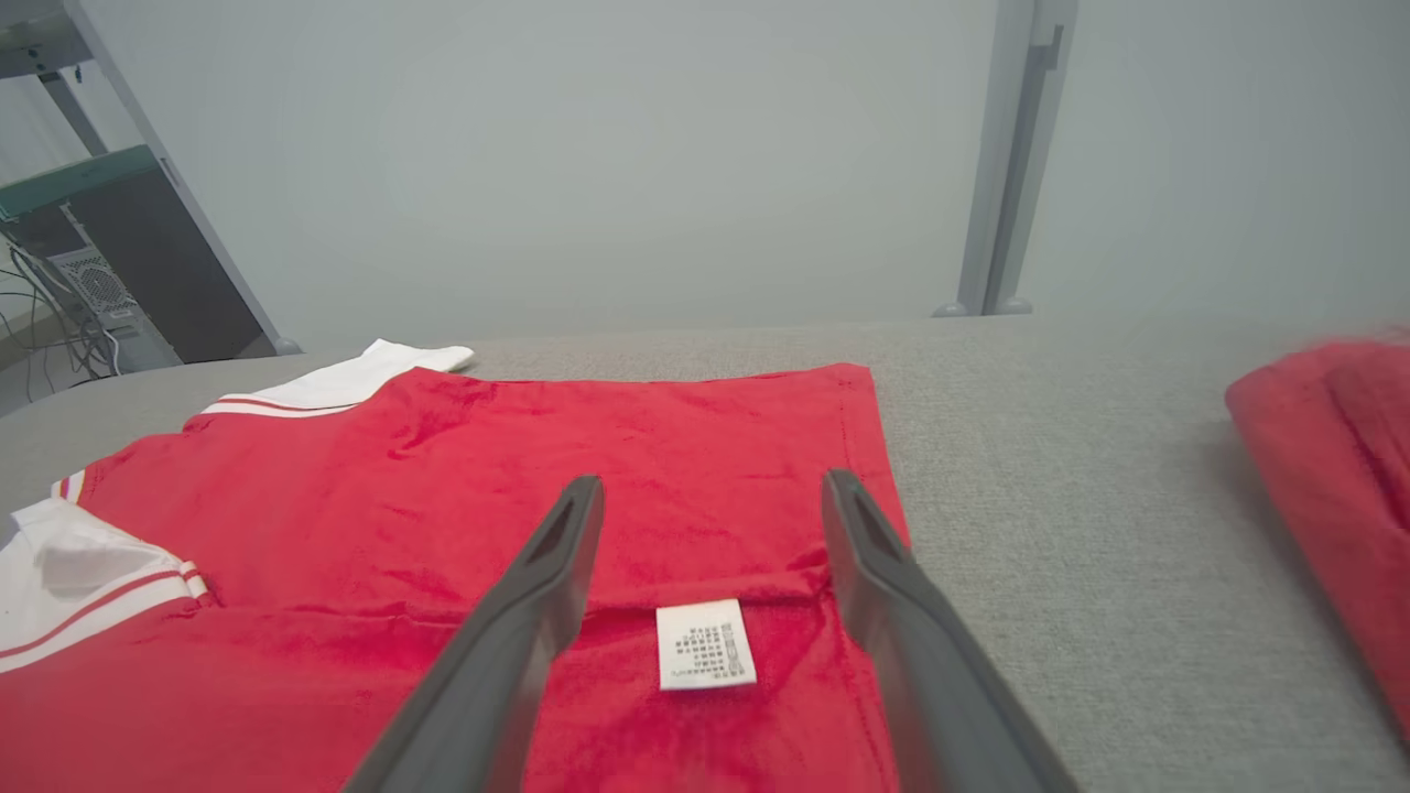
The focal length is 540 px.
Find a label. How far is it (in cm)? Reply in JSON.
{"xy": [706, 645], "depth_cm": 16.4}
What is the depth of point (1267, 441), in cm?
18.3
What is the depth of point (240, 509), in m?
0.264
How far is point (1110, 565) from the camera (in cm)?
18.6
